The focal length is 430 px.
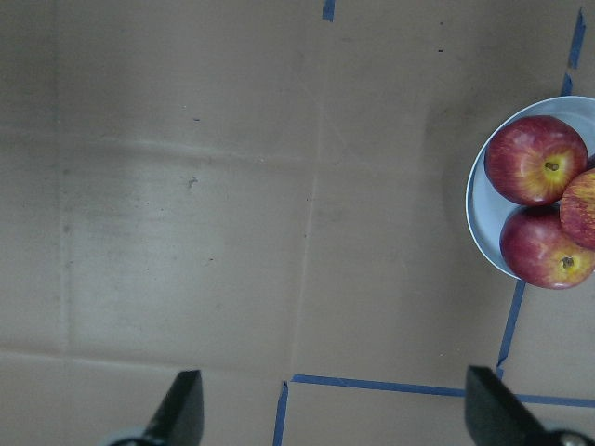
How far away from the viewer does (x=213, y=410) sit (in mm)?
494

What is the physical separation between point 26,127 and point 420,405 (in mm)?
510

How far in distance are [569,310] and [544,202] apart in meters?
0.171

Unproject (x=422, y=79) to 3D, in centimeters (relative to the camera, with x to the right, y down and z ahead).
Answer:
(11.7, -13.7, 40.7)

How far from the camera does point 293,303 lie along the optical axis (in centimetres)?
46.3

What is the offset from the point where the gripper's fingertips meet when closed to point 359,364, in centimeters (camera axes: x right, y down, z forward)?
(5.5, 9.9, 32.1)

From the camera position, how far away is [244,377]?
0.484 m

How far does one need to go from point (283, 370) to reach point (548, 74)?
0.403 metres

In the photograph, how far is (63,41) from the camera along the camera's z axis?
0.398m

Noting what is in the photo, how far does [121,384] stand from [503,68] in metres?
0.515

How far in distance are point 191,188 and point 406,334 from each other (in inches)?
10.96

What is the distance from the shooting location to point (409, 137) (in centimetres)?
42.1

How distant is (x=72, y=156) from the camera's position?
42.2 cm

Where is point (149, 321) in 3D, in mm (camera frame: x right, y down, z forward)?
(-161, 105, 466)

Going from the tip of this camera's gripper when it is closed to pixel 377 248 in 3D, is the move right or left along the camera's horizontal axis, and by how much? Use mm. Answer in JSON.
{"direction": "right", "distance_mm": 70}

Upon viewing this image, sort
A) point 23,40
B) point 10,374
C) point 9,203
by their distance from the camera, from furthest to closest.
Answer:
point 10,374
point 9,203
point 23,40

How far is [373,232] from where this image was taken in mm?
444

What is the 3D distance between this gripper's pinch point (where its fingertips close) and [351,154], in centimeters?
29.6

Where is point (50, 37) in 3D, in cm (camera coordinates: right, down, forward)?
(-23.0, -17.3, 39.7)

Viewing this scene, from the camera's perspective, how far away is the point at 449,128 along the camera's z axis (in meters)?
0.418

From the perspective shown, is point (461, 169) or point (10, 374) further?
point (10, 374)

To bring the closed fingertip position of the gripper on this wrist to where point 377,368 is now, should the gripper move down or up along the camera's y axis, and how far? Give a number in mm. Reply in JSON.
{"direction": "down", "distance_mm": 103}

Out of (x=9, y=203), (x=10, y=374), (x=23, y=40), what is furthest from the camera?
(x=10, y=374)

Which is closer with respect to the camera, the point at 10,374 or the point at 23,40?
the point at 23,40

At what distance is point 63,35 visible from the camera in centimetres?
39.7

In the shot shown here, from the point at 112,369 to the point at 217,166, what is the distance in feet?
0.840

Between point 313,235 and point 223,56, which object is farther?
point 313,235
